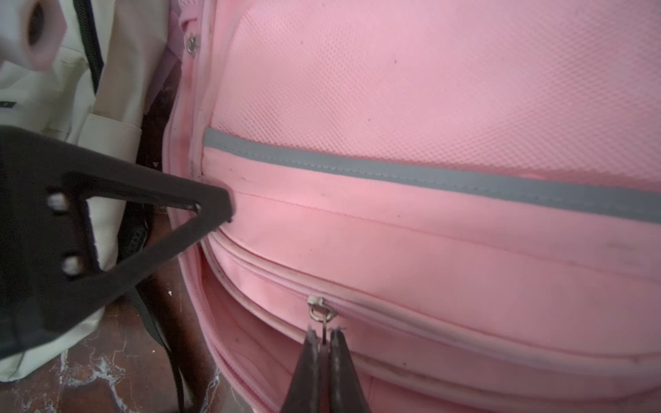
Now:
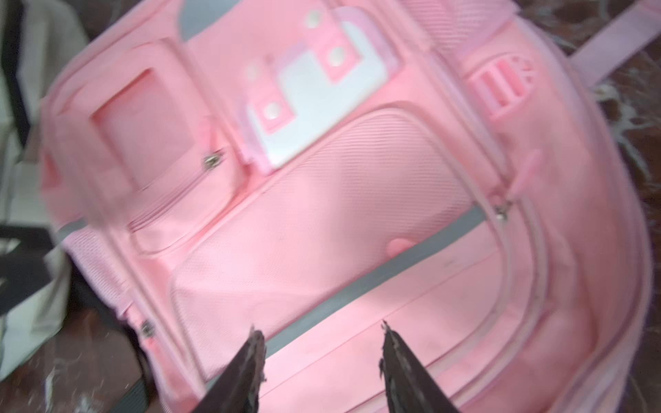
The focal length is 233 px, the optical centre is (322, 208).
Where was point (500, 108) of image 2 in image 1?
out of view
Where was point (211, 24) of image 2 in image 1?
out of view
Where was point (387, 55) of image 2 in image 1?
out of view
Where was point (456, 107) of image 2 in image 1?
out of view
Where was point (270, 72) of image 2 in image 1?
out of view
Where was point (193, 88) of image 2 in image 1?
out of view
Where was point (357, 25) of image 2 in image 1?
out of view
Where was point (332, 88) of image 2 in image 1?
out of view
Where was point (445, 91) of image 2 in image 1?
out of view
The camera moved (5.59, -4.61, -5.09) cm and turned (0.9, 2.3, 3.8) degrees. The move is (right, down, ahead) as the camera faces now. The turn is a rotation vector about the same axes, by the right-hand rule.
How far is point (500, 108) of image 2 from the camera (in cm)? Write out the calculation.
Same point in image 1: out of view, so can't triangulate
Estimated depth: about 14.4 cm
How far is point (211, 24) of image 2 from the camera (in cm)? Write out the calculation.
Same point in image 1: out of view, so can't triangulate
Estimated depth: about 19.6 cm
